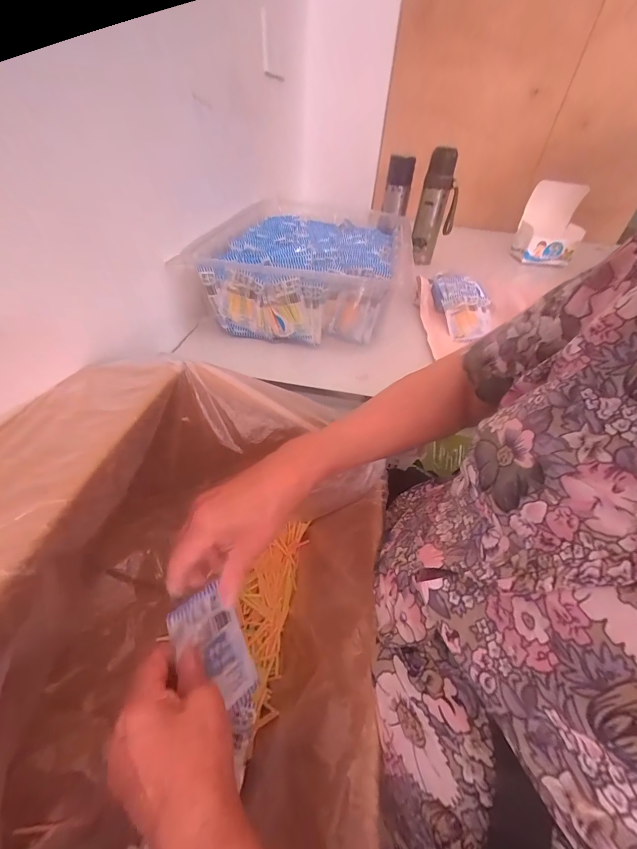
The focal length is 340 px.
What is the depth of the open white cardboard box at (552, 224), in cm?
96.1
